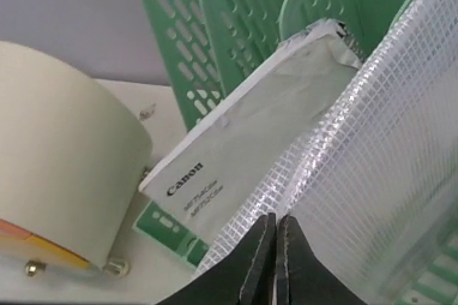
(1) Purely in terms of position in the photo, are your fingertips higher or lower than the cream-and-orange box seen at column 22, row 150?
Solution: lower
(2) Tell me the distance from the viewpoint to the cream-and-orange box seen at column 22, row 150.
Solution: 0.428 metres
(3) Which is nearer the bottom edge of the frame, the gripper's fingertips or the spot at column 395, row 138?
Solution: the gripper's fingertips
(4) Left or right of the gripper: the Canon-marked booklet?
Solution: left
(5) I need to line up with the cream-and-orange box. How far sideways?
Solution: 0.248 metres to the left
